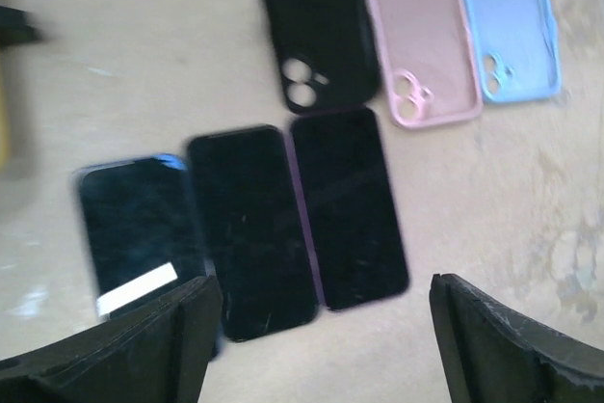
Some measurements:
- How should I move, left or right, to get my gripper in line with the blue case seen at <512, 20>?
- Confirmed: right.
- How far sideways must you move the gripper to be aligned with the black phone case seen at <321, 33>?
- My estimate is 13 millimeters left.
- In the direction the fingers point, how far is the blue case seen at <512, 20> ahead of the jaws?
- 267 millimeters forward.
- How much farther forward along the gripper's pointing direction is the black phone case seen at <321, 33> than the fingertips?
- That'd be 223 millimeters.
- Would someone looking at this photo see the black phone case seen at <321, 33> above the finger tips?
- Yes.
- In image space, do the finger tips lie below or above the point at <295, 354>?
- The finger tips appear above the point at <295, 354> in the photo.
